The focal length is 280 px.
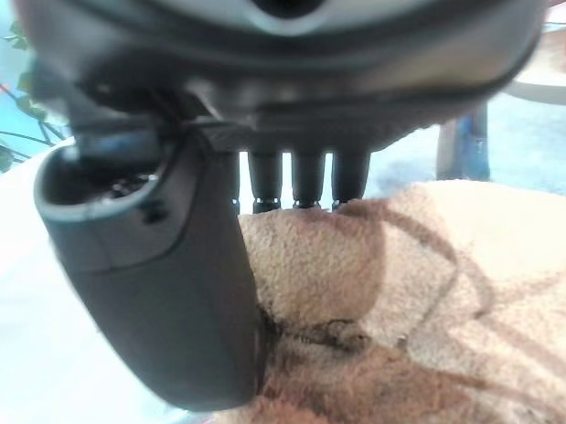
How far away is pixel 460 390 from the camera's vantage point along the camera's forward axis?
0.244ft

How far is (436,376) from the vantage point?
2.97 inches

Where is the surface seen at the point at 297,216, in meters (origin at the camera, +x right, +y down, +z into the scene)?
(0.005, 0.001, 0.087)

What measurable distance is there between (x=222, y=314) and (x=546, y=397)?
90mm

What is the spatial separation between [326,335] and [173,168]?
59 mm

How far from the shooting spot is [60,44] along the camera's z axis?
43mm

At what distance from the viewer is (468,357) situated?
7.7cm

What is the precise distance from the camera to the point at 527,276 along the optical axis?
84 mm

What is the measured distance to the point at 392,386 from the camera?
7.3 centimetres

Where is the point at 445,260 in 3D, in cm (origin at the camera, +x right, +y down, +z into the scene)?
(4.9, 1.5, 8.2)

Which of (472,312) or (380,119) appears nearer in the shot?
(380,119)

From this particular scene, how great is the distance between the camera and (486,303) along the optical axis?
8.1 cm

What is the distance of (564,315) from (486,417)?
38mm

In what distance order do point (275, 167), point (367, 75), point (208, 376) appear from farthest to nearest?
point (275, 167)
point (208, 376)
point (367, 75)

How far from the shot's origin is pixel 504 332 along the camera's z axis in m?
0.079

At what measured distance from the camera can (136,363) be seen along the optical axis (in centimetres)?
6.3

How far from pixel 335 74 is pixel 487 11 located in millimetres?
23

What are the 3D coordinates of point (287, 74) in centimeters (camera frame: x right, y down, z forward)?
(0.1, -2.3, 4.7)

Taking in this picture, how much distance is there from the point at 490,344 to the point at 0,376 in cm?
28.3

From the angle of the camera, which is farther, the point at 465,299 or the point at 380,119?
the point at 465,299

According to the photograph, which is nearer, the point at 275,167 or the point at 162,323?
the point at 162,323

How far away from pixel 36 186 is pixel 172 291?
0.029m

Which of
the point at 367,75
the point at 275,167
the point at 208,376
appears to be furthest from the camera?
the point at 275,167
